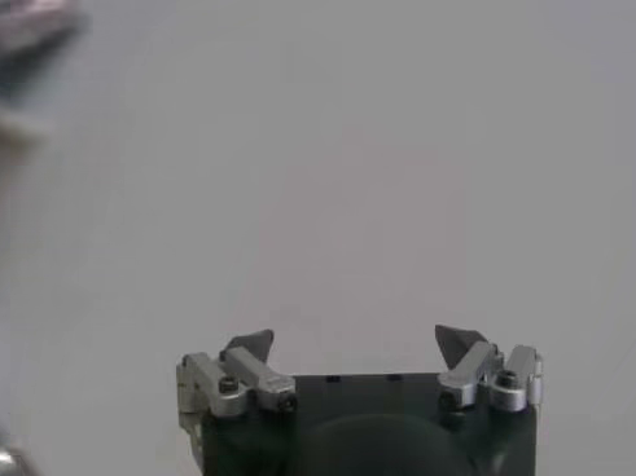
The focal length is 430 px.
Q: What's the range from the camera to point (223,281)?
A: Measured from the camera, point (223,281) is 51 centimeters away.
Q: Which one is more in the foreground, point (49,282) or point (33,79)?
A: From the camera's viewpoint, the closer of point (49,282) and point (33,79) is point (49,282).
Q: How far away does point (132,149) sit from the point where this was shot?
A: The depth at point (132,149) is 69 centimeters.
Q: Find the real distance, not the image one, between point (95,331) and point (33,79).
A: As the crow flies, point (95,331) to point (33,79) is 61 centimeters.
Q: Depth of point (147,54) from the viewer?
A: The depth at point (147,54) is 76 centimeters.
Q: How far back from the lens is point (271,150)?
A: The camera is separated from point (271,150) by 55 centimeters.
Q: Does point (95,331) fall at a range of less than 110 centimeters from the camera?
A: yep
